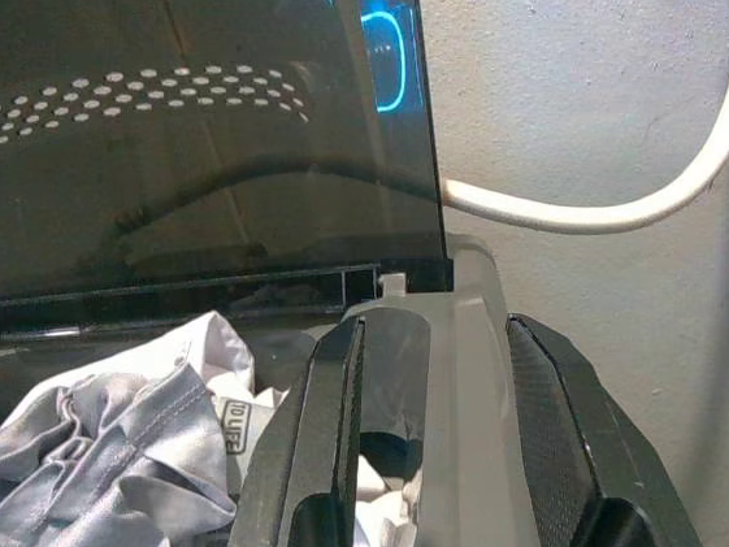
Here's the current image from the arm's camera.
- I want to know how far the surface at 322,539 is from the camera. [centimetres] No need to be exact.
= 7
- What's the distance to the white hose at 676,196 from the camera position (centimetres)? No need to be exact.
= 32
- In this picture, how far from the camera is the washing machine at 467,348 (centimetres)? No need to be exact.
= 23
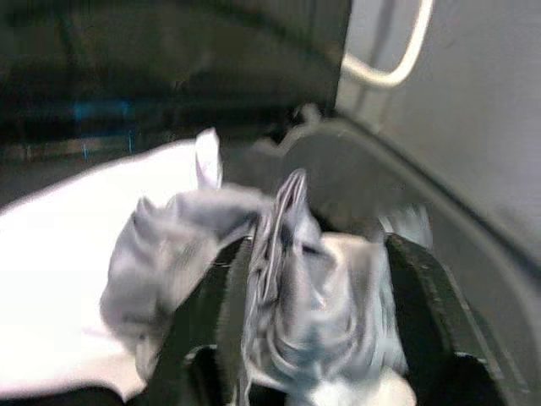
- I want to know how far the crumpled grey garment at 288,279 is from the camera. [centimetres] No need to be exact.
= 13
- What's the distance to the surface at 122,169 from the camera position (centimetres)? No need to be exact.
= 25
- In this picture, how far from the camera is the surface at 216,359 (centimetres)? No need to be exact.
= 7
